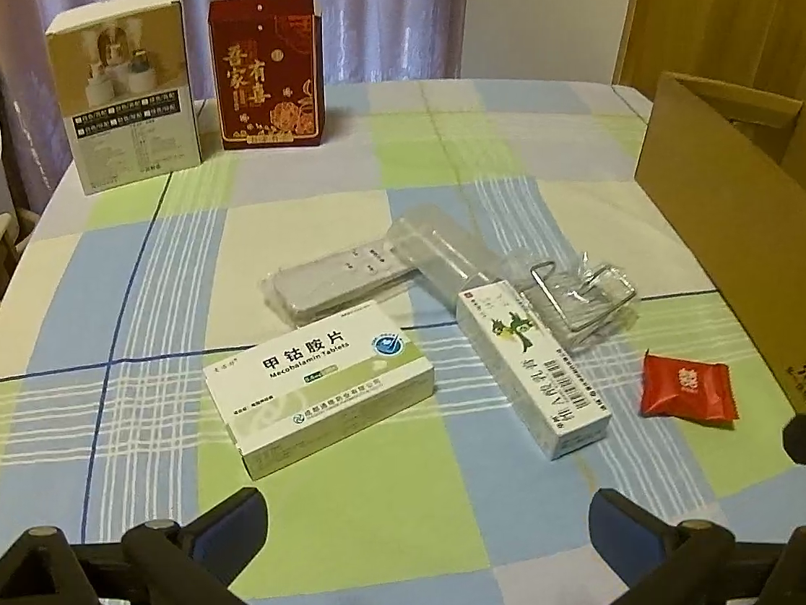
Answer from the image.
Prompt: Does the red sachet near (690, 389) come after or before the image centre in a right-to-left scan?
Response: before

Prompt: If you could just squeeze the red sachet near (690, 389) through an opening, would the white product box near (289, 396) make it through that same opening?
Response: no

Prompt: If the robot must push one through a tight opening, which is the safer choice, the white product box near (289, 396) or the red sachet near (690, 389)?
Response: the red sachet

